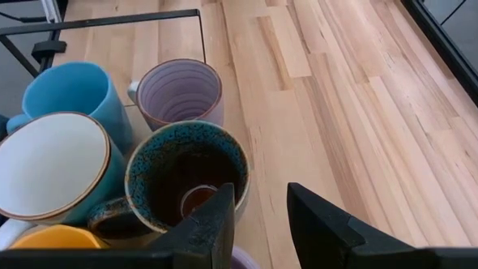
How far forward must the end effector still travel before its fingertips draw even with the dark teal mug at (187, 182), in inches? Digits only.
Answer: 6.8
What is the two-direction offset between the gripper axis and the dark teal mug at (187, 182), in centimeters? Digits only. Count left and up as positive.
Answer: [6.9, -8.7]
